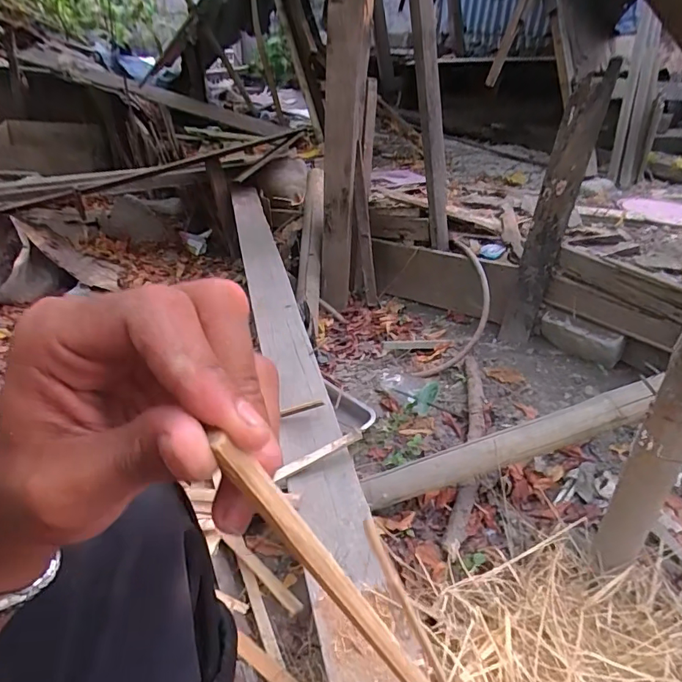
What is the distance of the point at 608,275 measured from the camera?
1.12 metres

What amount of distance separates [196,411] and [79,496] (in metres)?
0.05

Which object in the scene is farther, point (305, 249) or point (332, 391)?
point (305, 249)

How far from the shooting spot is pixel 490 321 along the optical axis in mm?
1371

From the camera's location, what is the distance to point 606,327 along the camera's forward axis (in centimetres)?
117.4

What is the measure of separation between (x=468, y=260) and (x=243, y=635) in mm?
1156

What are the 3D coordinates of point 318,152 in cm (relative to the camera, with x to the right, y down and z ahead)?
(-12.1, -99.8, 248.4)

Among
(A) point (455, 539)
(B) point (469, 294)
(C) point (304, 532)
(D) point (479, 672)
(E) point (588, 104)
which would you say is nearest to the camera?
(C) point (304, 532)

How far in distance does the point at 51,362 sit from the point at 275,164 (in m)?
2.09

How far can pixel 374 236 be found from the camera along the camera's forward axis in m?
1.65

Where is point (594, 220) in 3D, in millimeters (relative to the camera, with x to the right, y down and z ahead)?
(876, -416, 1620)

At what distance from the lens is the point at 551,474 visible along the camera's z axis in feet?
3.25

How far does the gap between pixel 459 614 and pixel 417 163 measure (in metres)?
2.13

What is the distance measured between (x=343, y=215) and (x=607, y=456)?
3.211ft

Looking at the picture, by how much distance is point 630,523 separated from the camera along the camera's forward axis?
0.70 metres

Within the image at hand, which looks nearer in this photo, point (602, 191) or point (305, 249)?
point (305, 249)

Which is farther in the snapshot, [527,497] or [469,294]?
[469,294]

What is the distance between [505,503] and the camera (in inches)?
36.27

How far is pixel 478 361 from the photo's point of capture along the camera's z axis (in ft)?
4.20

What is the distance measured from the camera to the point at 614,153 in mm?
1981

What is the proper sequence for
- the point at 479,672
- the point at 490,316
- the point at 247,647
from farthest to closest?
1. the point at 490,316
2. the point at 247,647
3. the point at 479,672

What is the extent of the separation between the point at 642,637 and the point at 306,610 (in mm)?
490

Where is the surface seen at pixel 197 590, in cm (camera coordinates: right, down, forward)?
(-12.6, 21.9, 41.2)
